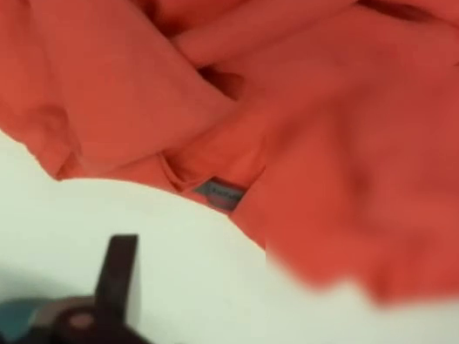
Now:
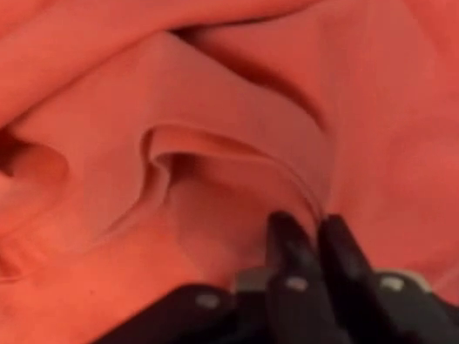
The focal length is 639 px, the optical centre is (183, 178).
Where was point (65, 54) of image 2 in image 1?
out of view
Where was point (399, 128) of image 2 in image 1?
out of view
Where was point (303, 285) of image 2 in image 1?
on the gripper
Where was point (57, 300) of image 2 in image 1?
[310, 199]
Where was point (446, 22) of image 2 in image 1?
out of view
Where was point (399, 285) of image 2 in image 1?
on the gripper
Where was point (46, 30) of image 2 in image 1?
out of view
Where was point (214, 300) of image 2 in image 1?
on the gripper
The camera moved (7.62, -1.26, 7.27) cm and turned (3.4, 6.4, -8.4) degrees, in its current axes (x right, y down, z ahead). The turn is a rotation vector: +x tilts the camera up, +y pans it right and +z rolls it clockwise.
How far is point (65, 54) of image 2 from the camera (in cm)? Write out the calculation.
In image 1: out of view, so can't triangulate
Depth by eye ≈ 20.4 cm
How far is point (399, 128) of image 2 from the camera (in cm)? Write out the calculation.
In image 1: out of view, so can't triangulate
Depth by eye ≈ 22.9 cm
